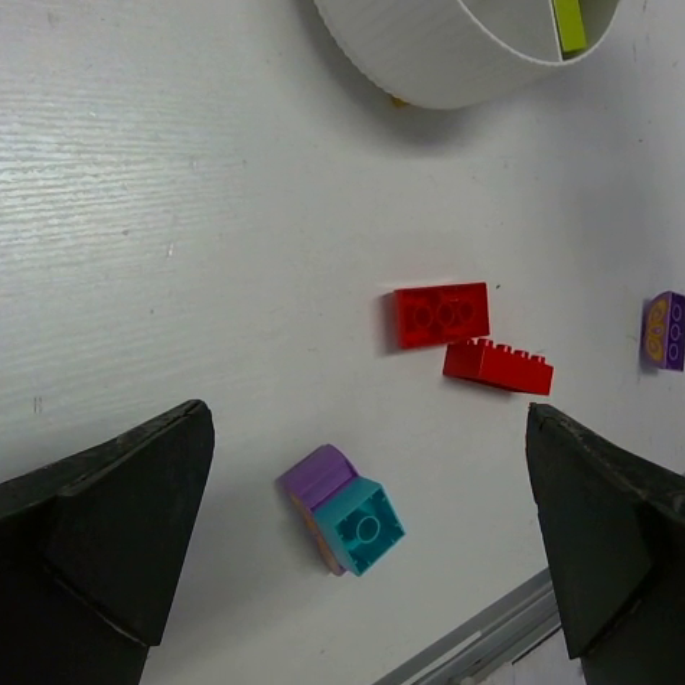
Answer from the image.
1. Gust hitting the lime green lego at [573, 28] on its centre-facing side: would it move left or right in the photo?
Right
2. To tap the lime green lego at [573, 28] on the edge nearest to the gripper, which edge should the gripper aim for, right or left as seen by the camera?
Left
3. Tearing strips off a print of this image starting at its bottom, which of the purple lego at [668, 310] or the lime green lego at [573, 28] is torn away first?
The purple lego
4. In the camera image, does the purple lego at [668, 310] fail to be on the gripper's left?
Yes
5. Which of the lime green lego at [573, 28] or the purple lego at [668, 310] sits with a smaller gap to the image's upper border?
The lime green lego
6. If a wipe transition reveals the image starting from the right edge, is the gripper revealed before or after the purple lego at [668, 310]?
After
